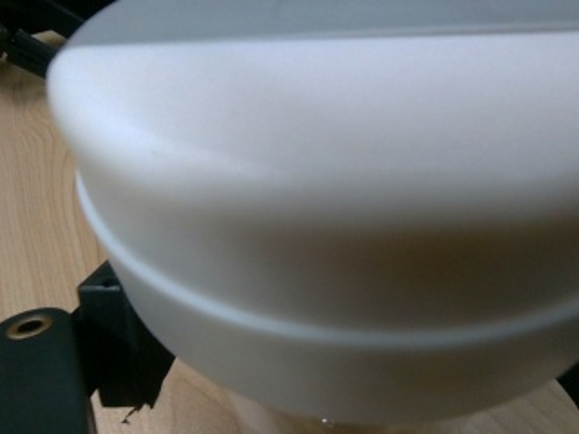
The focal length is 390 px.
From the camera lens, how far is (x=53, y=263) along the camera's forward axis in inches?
7.10

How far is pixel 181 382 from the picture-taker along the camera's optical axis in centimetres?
13.5

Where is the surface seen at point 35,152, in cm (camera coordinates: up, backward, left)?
(4.0, -24.8, 15.6)

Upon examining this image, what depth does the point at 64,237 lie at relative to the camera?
0.630 feet

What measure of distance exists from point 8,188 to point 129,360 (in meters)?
0.20

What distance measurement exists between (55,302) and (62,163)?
4.16 inches

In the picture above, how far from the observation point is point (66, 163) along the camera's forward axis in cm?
23.7

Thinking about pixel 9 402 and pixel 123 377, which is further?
pixel 123 377

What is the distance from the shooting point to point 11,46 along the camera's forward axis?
28.2 cm

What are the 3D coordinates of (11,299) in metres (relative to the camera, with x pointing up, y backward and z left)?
(-0.034, -0.168, 0.116)

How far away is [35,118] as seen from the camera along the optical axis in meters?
0.28

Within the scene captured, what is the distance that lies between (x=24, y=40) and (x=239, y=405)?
0.978 feet

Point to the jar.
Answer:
[375,226]

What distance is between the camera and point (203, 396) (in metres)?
0.13

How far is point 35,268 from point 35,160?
95mm

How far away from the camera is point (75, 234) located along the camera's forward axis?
0.634 feet
